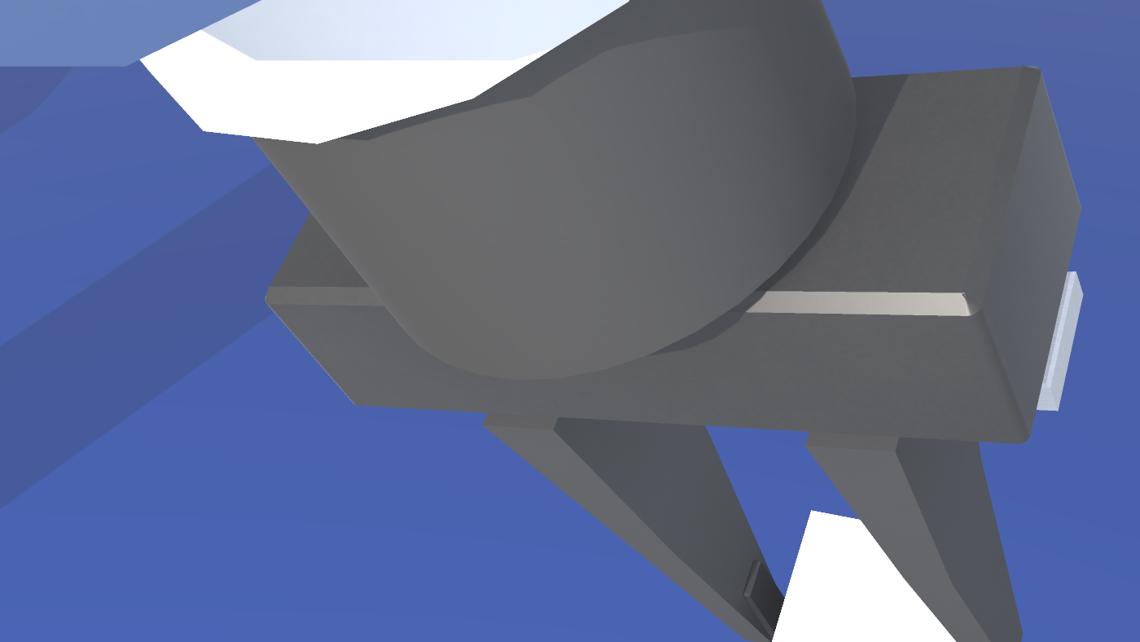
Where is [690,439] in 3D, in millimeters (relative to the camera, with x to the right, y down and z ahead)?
(21, 21, 285)

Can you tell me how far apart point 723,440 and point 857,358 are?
574 mm

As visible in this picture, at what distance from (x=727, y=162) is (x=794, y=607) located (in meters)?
0.140

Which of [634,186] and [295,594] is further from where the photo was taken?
[295,594]

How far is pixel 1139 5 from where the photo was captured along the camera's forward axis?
3.846ft

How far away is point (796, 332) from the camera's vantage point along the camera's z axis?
0.651 ft

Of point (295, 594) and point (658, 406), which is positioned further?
point (295, 594)

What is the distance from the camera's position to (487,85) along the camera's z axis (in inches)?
6.19

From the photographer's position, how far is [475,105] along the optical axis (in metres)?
0.165

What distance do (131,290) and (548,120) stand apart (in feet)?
2.460

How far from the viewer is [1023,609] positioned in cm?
67.5

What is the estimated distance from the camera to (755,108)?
18.1 centimetres

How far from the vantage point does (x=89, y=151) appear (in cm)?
100.8

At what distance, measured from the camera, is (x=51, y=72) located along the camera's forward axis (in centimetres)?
110.0

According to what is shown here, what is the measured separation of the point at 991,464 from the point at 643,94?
618mm

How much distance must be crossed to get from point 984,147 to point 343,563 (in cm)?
54.2

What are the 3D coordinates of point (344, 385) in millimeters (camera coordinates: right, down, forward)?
(-35, 10, 253)

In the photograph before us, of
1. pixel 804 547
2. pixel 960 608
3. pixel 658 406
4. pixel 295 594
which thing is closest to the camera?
pixel 658 406

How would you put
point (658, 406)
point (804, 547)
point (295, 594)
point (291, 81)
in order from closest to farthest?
point (291, 81) → point (658, 406) → point (804, 547) → point (295, 594)

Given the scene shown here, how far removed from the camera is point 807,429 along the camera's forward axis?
21.6cm

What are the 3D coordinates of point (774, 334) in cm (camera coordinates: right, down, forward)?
(2.5, 0.2, 20.0)

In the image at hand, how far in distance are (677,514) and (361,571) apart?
436 mm

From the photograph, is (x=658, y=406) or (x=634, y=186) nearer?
(x=634, y=186)
